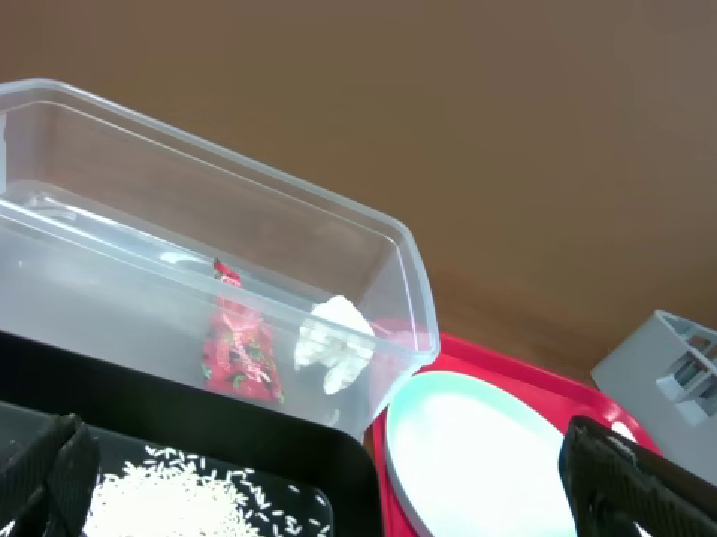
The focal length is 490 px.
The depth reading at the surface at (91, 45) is 511 millimetres.
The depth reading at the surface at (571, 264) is 673 millimetres.
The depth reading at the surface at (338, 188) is 607 millimetres.
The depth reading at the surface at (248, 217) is 410 millimetres.
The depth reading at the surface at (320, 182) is 602 millimetres.
